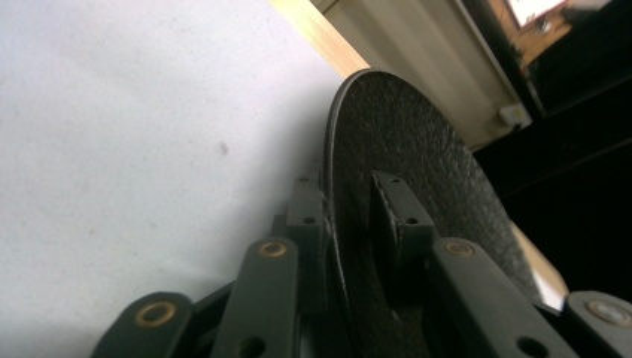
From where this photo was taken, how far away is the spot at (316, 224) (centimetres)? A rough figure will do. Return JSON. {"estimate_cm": 7}
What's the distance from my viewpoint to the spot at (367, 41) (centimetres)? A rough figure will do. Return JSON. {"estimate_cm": 131}
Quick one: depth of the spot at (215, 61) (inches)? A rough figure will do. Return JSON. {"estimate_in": 4}
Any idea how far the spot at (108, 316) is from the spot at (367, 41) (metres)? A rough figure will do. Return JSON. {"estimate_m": 1.41}
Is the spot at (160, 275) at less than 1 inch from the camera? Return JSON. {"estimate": false}
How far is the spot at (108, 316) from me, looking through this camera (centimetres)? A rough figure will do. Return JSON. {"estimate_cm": 6}
